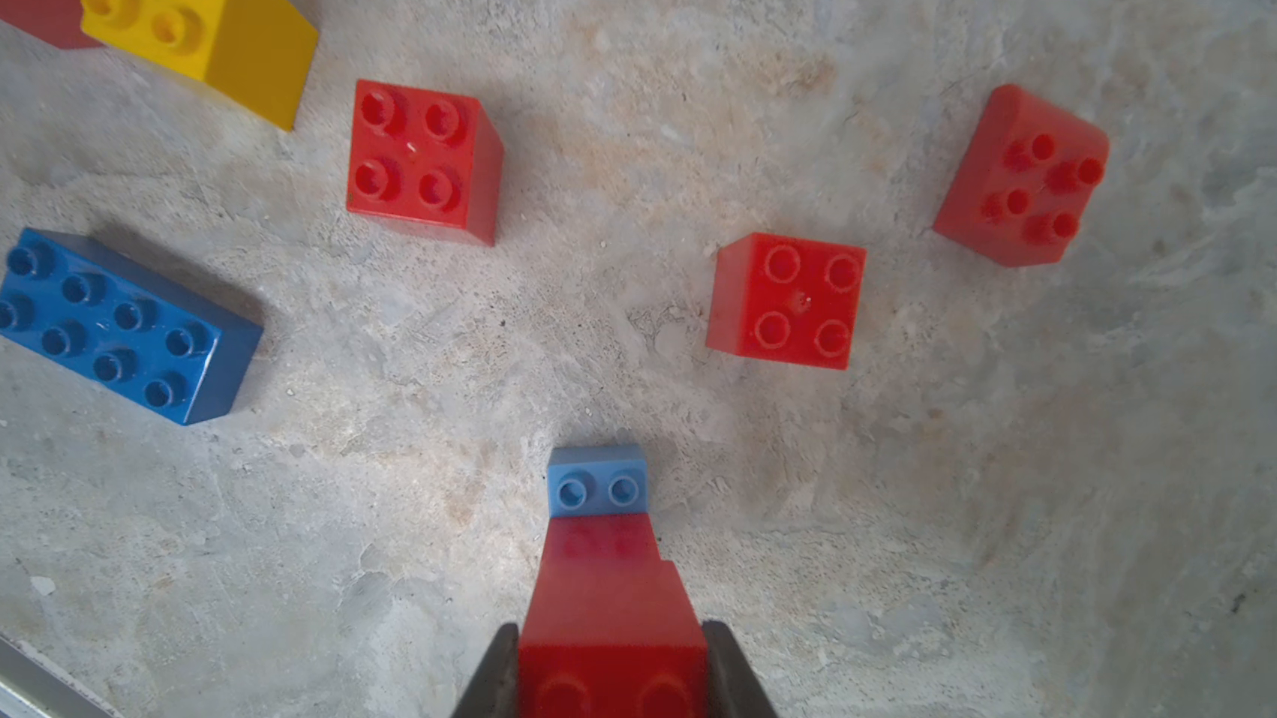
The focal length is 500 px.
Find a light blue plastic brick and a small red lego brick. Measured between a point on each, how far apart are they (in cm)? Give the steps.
Light blue plastic brick: at (594, 476), depth ≈ 15.9 cm
Small red lego brick: at (1034, 163), depth ≈ 15.1 cm
Gap in the image plane ≈ 16.0 cm
Depth gap = 15.9 - 15.1 = 0.8 cm
Distance = √(gap in the image plane² + depth gap²) = √(16.0² + 0.8²) = 16.0 cm
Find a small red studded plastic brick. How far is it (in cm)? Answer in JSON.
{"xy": [789, 285], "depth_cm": 13.6}
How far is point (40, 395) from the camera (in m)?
0.17
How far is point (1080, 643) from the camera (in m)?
0.19
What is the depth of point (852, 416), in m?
0.18
